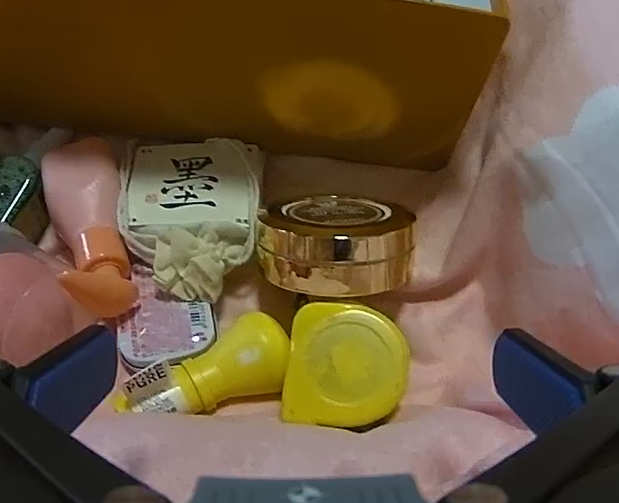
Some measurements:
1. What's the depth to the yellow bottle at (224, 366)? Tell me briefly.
24.4 cm, roughly.
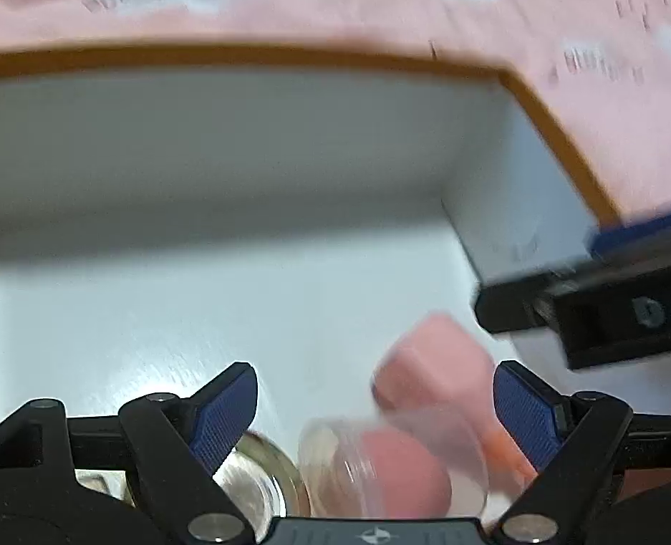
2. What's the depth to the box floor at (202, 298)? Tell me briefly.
27.1 cm, roughly.
